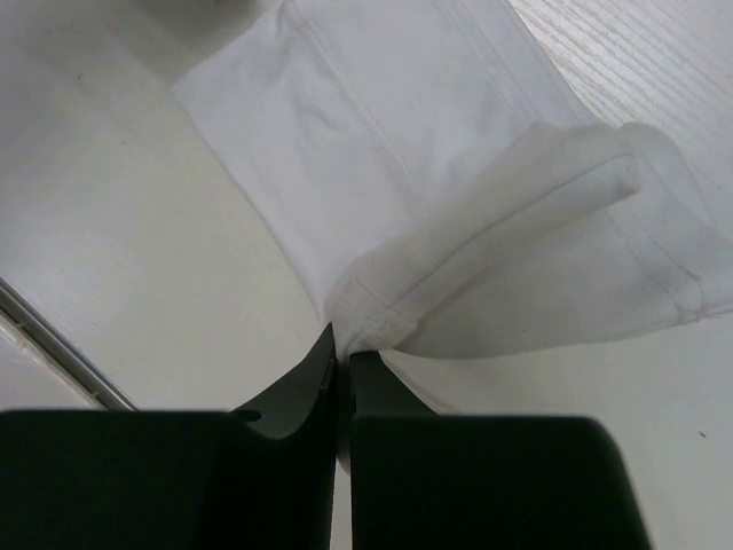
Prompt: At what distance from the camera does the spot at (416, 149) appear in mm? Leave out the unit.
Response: 259

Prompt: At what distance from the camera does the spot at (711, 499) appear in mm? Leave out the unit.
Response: 265

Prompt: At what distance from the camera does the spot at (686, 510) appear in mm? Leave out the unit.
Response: 271

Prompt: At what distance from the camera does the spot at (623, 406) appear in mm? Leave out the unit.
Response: 265

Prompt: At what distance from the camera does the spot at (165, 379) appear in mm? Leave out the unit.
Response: 369

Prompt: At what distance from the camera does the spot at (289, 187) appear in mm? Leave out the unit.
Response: 290

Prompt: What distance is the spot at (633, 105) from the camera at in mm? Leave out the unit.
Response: 224

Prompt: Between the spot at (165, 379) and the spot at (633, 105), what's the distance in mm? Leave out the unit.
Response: 375

